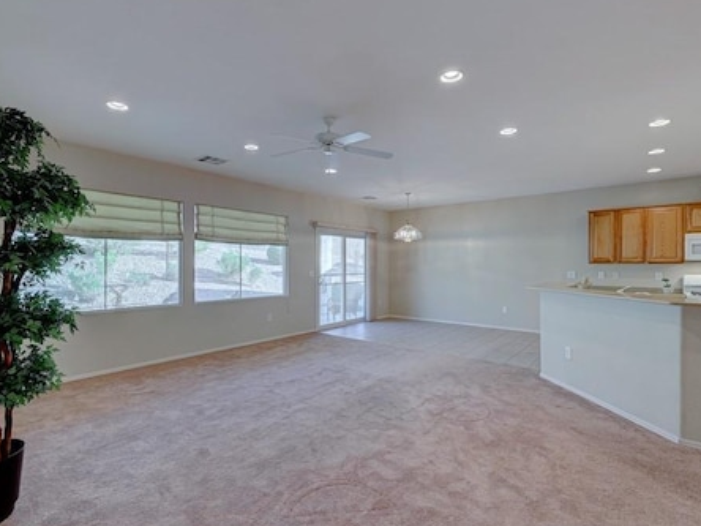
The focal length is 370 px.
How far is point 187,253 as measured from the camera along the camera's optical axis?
5332 millimetres

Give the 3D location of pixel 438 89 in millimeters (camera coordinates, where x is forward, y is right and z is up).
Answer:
(2884, 671, 1332)

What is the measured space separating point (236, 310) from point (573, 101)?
16.9 feet

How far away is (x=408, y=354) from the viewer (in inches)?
219

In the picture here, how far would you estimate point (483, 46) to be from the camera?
7.63 ft

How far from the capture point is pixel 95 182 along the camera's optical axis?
14.6 feet

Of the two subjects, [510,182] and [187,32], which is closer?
[187,32]

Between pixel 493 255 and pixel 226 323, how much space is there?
17.9 feet

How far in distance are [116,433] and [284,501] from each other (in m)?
1.72

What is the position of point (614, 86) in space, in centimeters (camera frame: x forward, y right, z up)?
(285, 200, 133)

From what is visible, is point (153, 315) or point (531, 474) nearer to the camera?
point (531, 474)

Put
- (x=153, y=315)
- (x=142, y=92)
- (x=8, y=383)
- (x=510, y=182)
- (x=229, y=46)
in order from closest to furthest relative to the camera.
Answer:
(x=8, y=383) → (x=229, y=46) → (x=142, y=92) → (x=153, y=315) → (x=510, y=182)

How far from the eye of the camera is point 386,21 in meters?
2.09

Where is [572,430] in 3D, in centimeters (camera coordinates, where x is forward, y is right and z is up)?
(307, 181, -137)

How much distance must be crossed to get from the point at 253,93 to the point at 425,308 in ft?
22.6

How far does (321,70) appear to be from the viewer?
260cm

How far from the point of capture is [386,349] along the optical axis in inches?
231

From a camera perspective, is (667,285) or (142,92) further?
(667,285)

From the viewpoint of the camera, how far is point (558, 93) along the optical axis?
297cm

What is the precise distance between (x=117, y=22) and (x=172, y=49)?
33 cm

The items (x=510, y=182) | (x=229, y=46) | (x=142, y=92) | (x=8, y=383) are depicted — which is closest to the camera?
(x=8, y=383)

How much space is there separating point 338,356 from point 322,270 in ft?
8.55

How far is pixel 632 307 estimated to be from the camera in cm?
329
